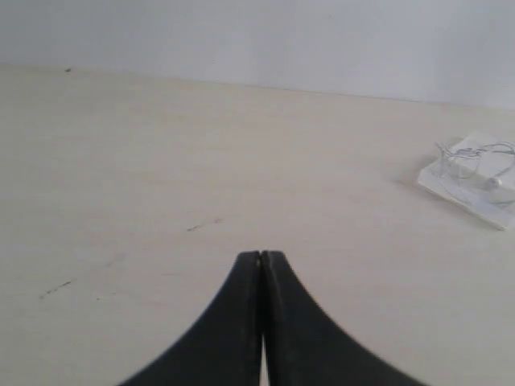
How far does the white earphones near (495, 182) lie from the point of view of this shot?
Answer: 50 cm
